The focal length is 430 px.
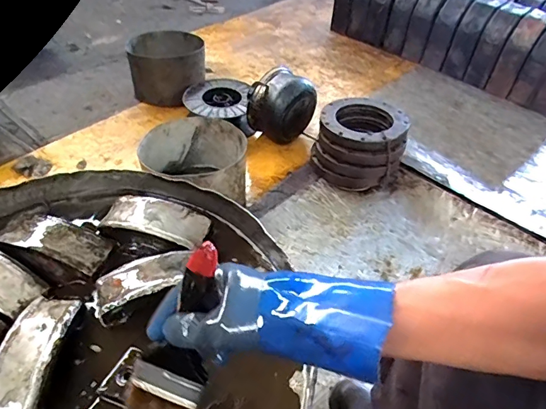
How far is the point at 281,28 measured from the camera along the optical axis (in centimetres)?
215.5

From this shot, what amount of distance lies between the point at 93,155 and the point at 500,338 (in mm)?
1260

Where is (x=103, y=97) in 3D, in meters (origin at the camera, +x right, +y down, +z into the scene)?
(-0.613, -0.388, 1.570)

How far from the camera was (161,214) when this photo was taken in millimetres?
628

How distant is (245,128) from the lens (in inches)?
57.76

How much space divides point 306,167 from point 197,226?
0.727 metres

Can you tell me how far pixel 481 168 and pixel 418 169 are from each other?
239mm

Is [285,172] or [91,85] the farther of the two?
[91,85]

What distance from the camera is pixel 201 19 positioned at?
2.144 metres

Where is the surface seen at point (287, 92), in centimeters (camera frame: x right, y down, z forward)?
(4.2, -33.5, 129.4)

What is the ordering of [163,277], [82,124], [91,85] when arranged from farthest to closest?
1. [91,85]
2. [82,124]
3. [163,277]

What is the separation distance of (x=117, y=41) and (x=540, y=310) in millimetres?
1992

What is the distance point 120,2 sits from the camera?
7.263 feet

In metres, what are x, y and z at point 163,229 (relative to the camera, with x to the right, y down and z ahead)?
(-0.156, 0.035, 0.618)

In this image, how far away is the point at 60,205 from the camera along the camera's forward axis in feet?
2.318

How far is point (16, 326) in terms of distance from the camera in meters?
0.507

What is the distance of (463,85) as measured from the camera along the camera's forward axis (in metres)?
1.900

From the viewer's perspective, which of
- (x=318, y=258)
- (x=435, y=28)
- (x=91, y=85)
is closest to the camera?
(x=318, y=258)

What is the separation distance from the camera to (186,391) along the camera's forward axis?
408mm

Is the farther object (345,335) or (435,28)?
(435,28)

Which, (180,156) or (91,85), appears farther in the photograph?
(91,85)

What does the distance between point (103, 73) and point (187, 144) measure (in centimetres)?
69.4

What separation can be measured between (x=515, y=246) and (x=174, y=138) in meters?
0.976
